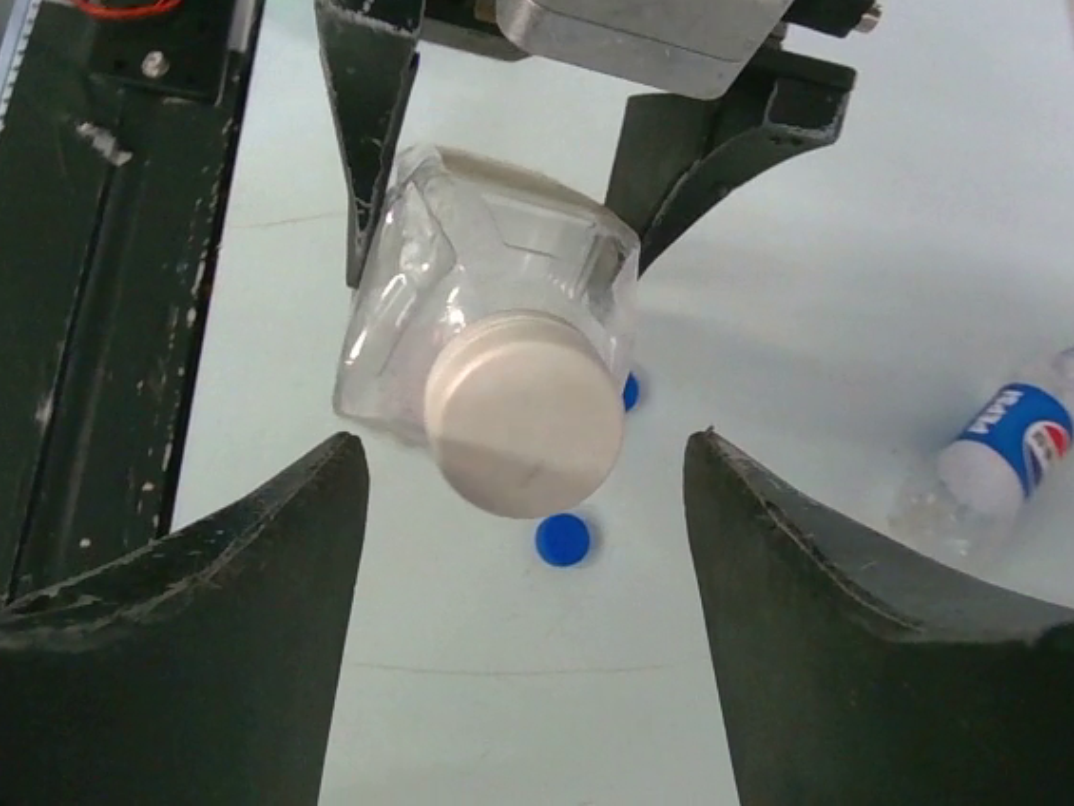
Q: Numbering the items starting from the image's right edge, which gets number 1, the Pepsi bottle located at x=1014, y=445 or the white cap located at x=527, y=436?
A: the Pepsi bottle
Q: If the robot was trying to centre the Pepsi bottle located at x=1014, y=445, did its aim overshoot to the left?
A: yes
